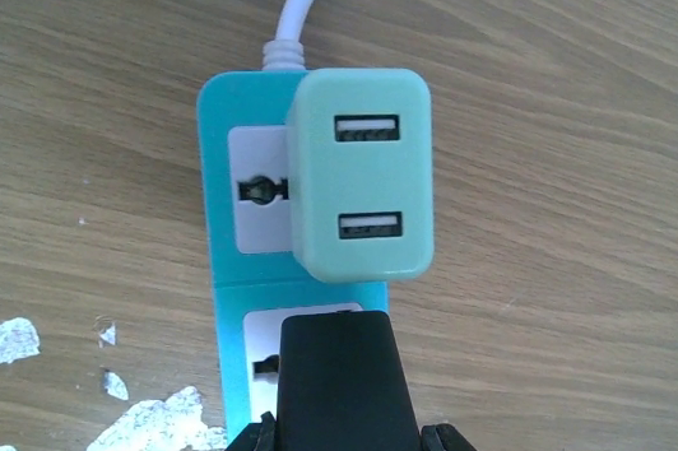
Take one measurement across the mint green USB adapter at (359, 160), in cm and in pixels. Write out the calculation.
True span ≈ 3.9 cm
Edge pixels: (357, 69), (362, 281)
Apparent span = √((362 - 357)² + (281 - 69)²) = 212 px
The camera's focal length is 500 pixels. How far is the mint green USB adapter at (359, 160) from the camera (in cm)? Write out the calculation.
Distance from the camera = focal length × true span / apparent span = 500 × 3.9 / 212 = 9.2 cm
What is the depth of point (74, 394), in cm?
16.1
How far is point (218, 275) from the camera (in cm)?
13.4
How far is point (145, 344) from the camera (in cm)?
16.3
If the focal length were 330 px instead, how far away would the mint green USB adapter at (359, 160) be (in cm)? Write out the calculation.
Distance from the camera = focal length × true span / apparent span = 330 × 3.9 / 212 = 6.1 cm
